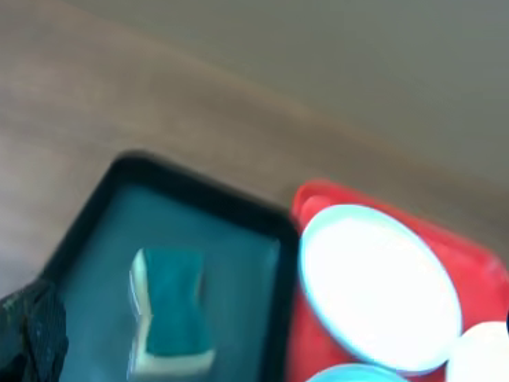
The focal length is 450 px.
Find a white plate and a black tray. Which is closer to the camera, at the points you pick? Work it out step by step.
White plate: pixel (376, 282), depth: about 47.6 cm
Black tray: pixel (156, 206), depth: about 42.5 cm
Compare the depths: 42.5 < 47.6
Answer: black tray
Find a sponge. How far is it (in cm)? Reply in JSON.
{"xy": [171, 351], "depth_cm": 31.2}
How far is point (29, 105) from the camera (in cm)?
45.6
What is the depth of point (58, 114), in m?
0.463
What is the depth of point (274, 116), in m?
0.628
